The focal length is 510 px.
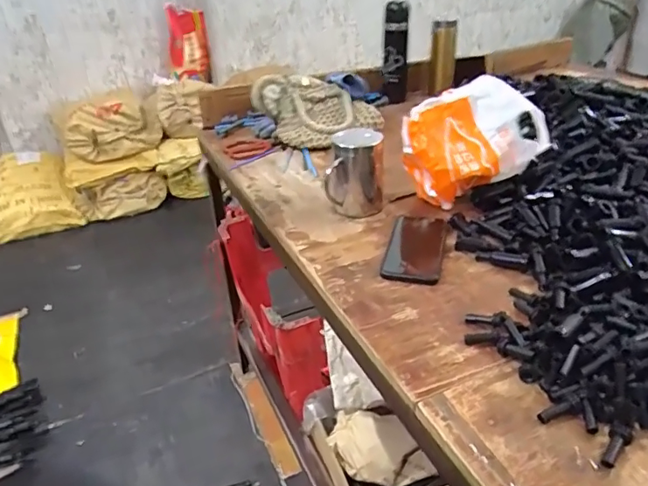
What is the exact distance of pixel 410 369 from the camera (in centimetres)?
51.2

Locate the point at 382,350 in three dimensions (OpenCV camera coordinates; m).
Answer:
(0.061, 0.113, 0.532)

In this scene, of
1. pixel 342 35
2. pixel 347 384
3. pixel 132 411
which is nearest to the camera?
pixel 347 384

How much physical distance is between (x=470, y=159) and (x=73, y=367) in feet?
4.732

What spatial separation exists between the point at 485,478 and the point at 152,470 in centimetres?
108.1

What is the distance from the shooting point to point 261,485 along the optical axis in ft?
3.899

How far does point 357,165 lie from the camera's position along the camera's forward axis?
76.9cm

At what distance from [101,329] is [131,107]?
94.3 centimetres

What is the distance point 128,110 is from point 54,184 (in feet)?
1.581

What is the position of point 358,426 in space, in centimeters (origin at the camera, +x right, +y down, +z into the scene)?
(6.9, 36.1, 100.1)

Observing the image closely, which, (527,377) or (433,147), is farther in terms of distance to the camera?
(433,147)

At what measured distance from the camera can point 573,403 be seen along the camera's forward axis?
45.7 centimetres

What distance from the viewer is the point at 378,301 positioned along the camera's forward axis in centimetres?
60.5

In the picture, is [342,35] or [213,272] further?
[342,35]

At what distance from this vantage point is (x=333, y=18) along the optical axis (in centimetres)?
249.0

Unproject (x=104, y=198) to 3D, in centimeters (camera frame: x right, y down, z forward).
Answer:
(-93.7, -18.9, 217.4)

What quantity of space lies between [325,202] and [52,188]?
71.55 inches

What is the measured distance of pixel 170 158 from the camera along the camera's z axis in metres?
2.241

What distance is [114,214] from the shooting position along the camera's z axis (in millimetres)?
2222

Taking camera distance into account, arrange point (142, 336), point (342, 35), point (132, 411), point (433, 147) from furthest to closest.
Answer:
1. point (342, 35)
2. point (142, 336)
3. point (132, 411)
4. point (433, 147)

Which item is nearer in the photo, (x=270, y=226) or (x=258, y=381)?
(x=270, y=226)

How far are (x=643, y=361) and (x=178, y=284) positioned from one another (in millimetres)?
1687

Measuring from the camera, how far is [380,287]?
0.626 metres
